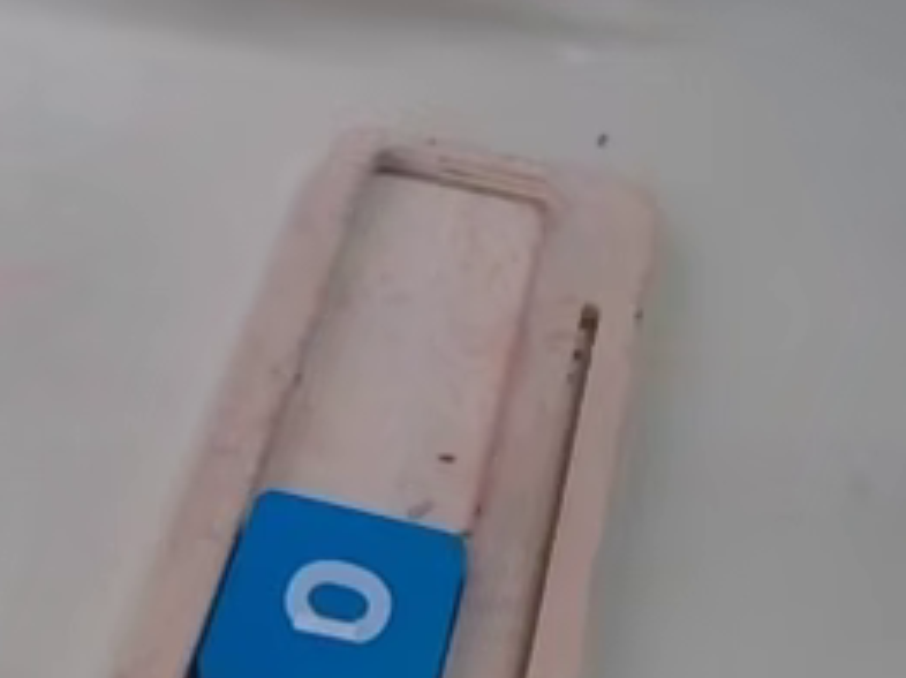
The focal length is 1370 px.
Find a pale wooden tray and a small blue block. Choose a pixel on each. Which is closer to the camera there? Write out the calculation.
Pale wooden tray: at (440, 340), depth ≈ 21.4 cm
Small blue block: at (340, 600), depth ≈ 18.2 cm
Compare the depths: 18.2 < 21.4
Answer: small blue block
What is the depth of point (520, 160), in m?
0.236
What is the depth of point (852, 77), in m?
0.265
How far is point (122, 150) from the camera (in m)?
0.239
